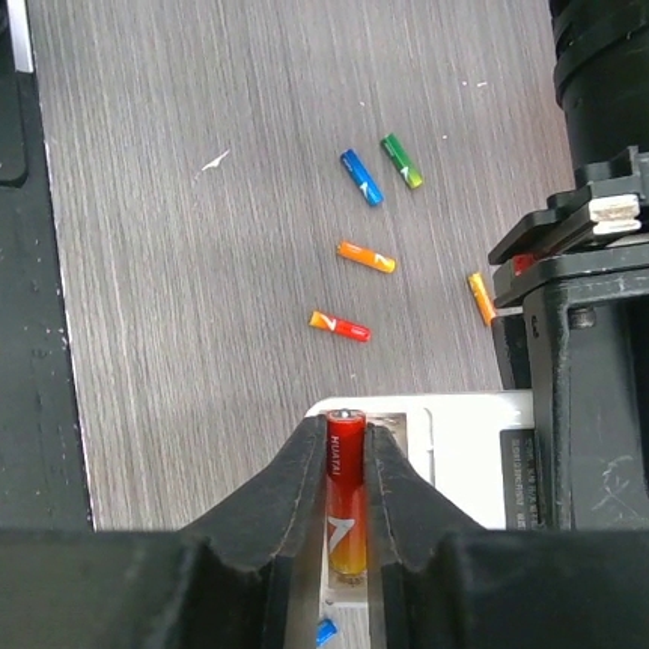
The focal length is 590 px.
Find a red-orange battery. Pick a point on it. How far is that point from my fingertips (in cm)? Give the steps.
Where the fingertips would meet: pixel (343, 432), depth ≈ 14.9 cm
Red-orange battery: pixel (345, 505), depth ≈ 14.1 cm
Ahead = object depth − fingertip depth = 14.1 − 14.9 = -0.8 cm
Right of the fingertips ≈ 0.1 cm
Down from the fingertips ≈ 1.7 cm
Straight-line distance = √(ahead² + right² + down²) = √((-0.8)² + 0.1² + 1.7²) = 1.9 cm
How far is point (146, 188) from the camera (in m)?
0.363
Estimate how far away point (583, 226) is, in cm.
11.7
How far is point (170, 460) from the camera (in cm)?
35.2
